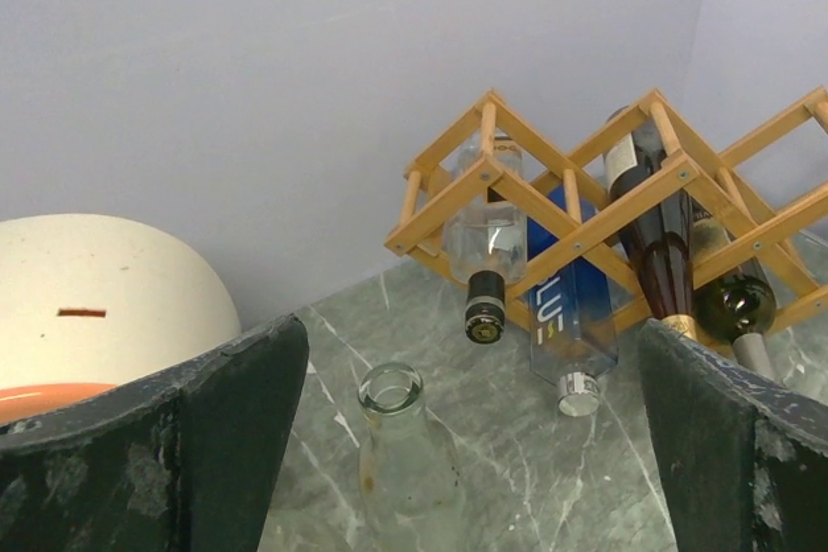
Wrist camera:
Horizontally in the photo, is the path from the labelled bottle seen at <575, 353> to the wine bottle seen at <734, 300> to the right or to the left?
right

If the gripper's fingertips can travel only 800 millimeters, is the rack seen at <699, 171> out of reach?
no

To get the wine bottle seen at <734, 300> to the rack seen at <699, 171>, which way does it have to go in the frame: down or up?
up

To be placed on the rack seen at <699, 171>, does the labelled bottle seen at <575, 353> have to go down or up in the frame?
up

